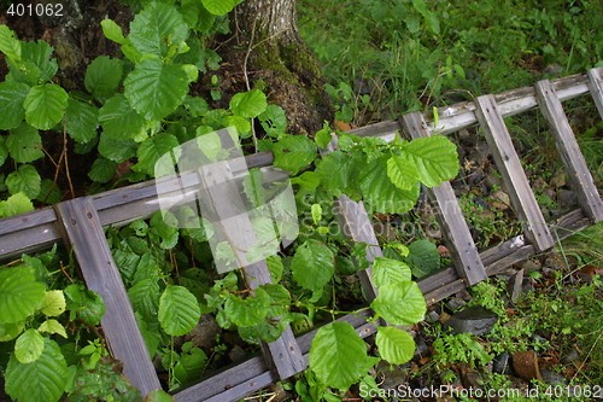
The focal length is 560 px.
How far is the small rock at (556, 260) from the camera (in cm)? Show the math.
Endpoints: (544, 261), (567, 261)
True span ≈ 11.8 cm
Span in the image = 567 - 544 = 23 px
Depth = focal length * true span / span in the image = 560 * 11.8 / 23 = 287.3 cm
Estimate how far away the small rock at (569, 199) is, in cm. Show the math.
Endpoints: (558, 198), (577, 198)
True span ≈ 12.2 cm
Span in the image = 577 - 558 = 19 px
Depth = focal length * true span / span in the image = 560 * 12.2 / 19 = 359.6 cm
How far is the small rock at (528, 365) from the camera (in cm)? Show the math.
Endpoints: (526, 350), (526, 380)
True span ≈ 12.8 cm
Span in the image = 380 - 350 = 30 px
Depth = focal length * true span / span in the image = 560 * 12.8 / 30 = 238.9 cm
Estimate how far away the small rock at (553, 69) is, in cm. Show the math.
Endpoints: (544, 70), (564, 70)
True span ≈ 15.0 cm
Span in the image = 564 - 544 = 20 px
Depth = focal length * true span / span in the image = 560 * 15.0 / 20 = 420.0 cm
